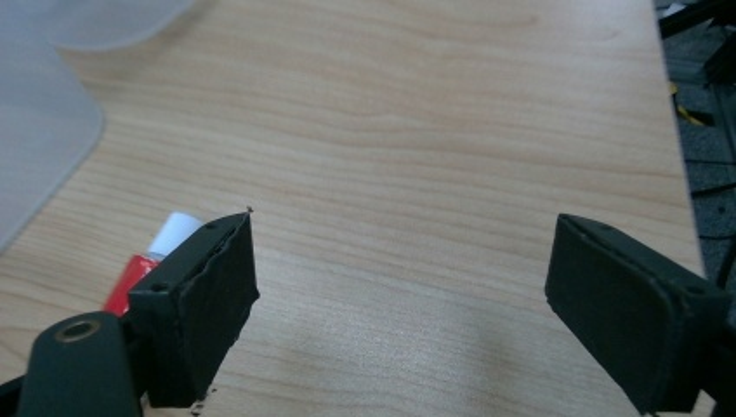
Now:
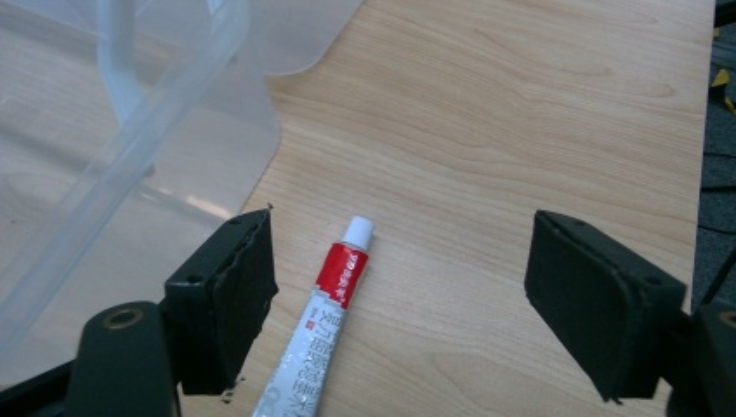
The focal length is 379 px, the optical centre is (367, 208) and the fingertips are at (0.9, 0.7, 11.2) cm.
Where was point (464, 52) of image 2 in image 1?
[354, 17]
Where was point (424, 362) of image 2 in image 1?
out of view
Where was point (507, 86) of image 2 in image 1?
[410, 45]
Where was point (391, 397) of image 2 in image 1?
out of view
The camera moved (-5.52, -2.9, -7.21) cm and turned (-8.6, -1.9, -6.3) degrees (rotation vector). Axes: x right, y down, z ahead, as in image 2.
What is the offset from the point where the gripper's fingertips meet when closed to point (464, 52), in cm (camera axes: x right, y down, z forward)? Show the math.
Same point in image 1: (354, 17)
Lens distortion: small
Without the rotation = (354, 17) rotated by (8.6, 1.9, 6.3) degrees = (392, -60)
Shift in y = -60 - 52 = -112 px
Pixels from centre = -60 - 208 = -268 px
Depth = (focal length · move down - pixels from centre · move ahead) / shift = (379 · (-2.9) - (-268) · (-7.21)) / (-112) = (-1099.1 - 1932.28) / (-112) = -3031.38 / (-112) = 27.1 cm
Right of the camera = (x - centre x) · depth / focal length = (464 - 367) · 27.1 / 379 = 6.9 cm
Down from the camera = (y - centre y) · depth / focal length = (52 - 208) · 27.1 / 379 = -11.2 cm
From the fingertips = (right, down, depth) - fingertips = (6.9, -11.2, 27.1) - (0.9, 0.7, 11.2) = (6.0, -11.9, 15.9) cm
Would closing now pinch that exact spot? no
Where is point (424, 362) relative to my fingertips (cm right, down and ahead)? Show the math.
Same point in image 1: out of view, so can't triangulate
Depth ≈ 18.9 cm
Right of the camera = (x - centre x) · depth / focal length = (424 - 367) · 18.9 / 379 = 2.8 cm
Down from the camera = (y - centre y) · depth / focal length = (362 - 208) · 18.9 / 379 = 7.7 cm
From the fingertips = (right, down, depth) - fingertips = (2.8, 7.7, 18.9) - (0.9, 0.7, 11.2) = (1.9, 7.0, 7.7) cm
Would closing now pinch that exact spot? no
